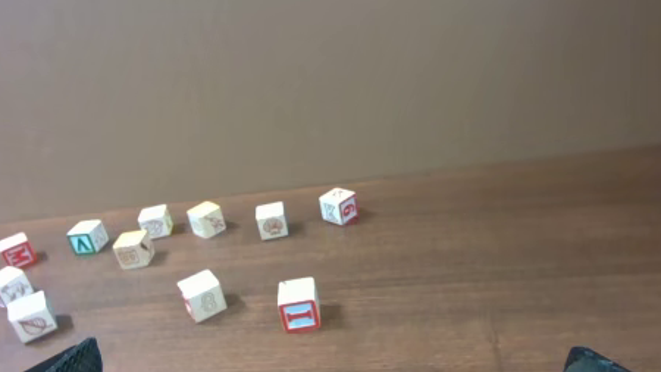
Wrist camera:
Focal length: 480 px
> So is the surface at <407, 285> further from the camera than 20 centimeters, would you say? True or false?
True
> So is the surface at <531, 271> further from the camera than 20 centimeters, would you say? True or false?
True
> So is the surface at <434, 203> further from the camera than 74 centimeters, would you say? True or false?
False
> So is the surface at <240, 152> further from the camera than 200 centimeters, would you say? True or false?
False
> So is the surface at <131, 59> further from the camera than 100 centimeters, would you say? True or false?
False
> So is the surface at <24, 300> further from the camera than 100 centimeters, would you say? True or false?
False
